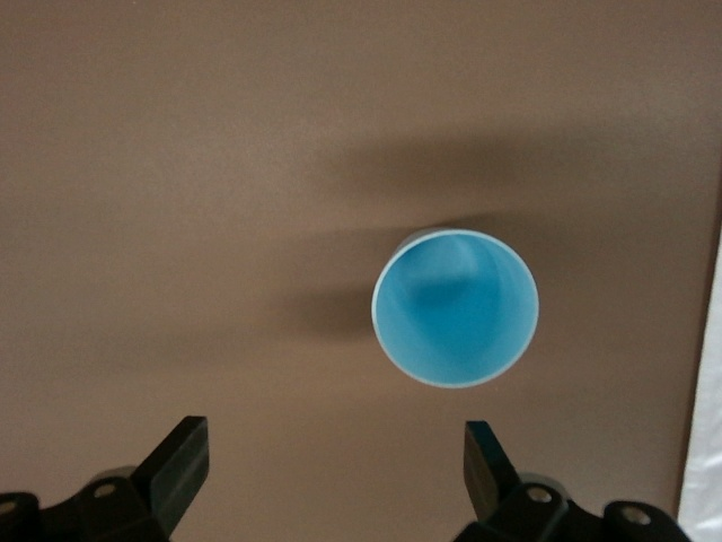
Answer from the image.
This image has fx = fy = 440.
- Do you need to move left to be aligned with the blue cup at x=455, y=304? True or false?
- False.
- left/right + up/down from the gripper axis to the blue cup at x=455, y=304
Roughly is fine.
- Right by 7 centimeters, then up by 3 centimeters.
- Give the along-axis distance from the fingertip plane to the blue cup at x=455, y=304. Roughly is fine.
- ~12 centimeters.
